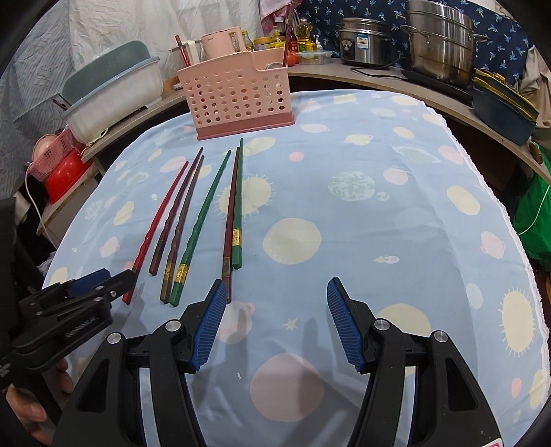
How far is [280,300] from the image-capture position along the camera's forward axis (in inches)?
6.05

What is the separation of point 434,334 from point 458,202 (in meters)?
0.19

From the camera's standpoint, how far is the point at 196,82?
0.904 feet

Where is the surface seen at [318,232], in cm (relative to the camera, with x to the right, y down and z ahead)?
(3.6, 0.1, 18.7)

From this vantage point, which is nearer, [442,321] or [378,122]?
[442,321]

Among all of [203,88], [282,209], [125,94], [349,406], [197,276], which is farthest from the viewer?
[125,94]

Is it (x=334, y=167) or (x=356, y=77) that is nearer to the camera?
(x=334, y=167)

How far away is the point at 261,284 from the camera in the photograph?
165mm

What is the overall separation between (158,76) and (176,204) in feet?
2.19

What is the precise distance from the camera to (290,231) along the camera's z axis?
0.636ft

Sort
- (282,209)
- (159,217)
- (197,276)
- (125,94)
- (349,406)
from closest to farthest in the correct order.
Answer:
(349,406), (197,276), (282,209), (159,217), (125,94)

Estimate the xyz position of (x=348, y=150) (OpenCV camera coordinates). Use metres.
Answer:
(0.094, -0.108, 0.257)

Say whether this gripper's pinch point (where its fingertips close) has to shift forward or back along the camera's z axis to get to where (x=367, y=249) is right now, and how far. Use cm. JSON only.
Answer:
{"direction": "forward", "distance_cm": 3.6}

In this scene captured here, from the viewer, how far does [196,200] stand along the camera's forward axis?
0.25 m

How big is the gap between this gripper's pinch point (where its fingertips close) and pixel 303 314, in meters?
0.03

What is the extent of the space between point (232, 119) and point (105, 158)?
519 mm

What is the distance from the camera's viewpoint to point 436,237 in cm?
15.3

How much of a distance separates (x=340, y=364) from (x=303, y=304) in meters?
0.05

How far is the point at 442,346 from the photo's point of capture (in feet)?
0.18

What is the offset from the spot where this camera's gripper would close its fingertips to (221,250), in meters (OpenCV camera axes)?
(-0.052, -0.018, 0.064)

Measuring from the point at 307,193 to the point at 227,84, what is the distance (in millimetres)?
235

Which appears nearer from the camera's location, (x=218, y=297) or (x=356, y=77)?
(x=218, y=297)

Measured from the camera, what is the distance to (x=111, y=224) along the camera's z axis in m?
0.26

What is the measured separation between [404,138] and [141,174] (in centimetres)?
45.2

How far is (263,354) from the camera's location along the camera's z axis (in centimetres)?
12.8

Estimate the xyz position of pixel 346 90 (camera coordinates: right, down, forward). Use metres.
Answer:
(0.157, -0.320, 0.390)

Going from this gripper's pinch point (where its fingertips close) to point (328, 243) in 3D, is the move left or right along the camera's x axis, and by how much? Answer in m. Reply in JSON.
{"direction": "right", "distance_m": 0.042}
